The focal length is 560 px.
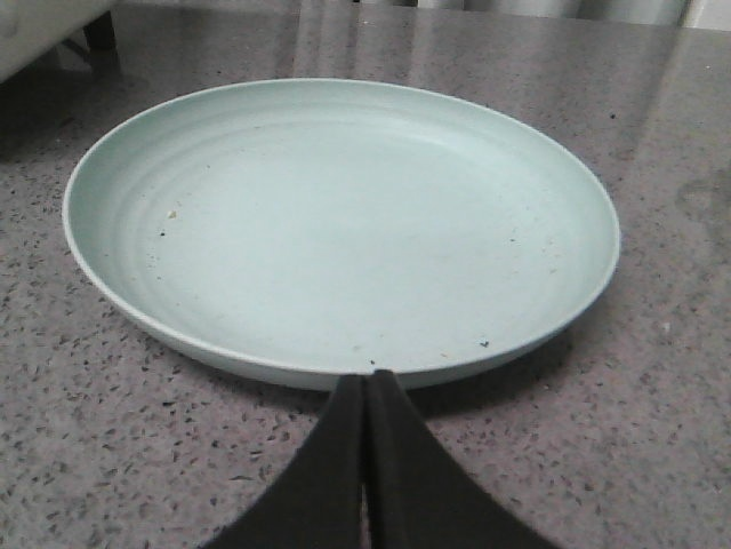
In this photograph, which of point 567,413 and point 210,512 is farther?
point 567,413

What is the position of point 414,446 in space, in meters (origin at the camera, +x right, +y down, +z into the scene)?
(0.007, 0.027, 0.083)

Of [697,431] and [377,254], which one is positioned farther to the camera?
[377,254]

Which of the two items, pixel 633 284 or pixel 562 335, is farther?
pixel 633 284

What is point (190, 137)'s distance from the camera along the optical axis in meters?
0.26

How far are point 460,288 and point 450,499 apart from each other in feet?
0.47

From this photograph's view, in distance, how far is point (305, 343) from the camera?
18.2 centimetres

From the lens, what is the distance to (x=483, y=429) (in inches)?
6.42

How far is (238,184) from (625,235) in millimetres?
174

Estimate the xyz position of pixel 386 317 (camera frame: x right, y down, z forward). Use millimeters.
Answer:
(6, 19, 194)

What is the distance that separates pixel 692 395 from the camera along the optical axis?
17.9 centimetres

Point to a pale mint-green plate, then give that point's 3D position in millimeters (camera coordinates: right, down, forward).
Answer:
[343,230], at (-11, -13, 232)

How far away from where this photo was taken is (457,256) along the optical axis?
0.732 feet

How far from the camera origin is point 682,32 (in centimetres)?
53.2

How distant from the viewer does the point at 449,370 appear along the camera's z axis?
0.15 meters

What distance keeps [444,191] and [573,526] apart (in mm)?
155

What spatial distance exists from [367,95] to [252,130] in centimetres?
6.3

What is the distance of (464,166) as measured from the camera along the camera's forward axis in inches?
10.79
